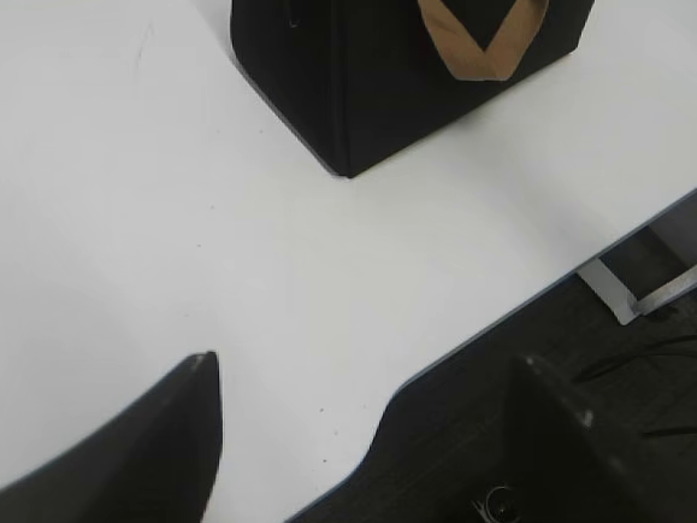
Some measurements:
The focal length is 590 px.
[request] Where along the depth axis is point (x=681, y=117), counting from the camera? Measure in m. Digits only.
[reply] 0.456
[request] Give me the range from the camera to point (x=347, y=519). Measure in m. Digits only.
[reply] 1.036
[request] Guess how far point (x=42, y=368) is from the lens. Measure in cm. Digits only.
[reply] 33.7
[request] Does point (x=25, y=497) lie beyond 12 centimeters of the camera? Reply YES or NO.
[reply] NO
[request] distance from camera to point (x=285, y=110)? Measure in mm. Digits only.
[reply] 421
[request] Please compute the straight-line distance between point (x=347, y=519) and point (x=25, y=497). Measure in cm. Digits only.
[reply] 104.9
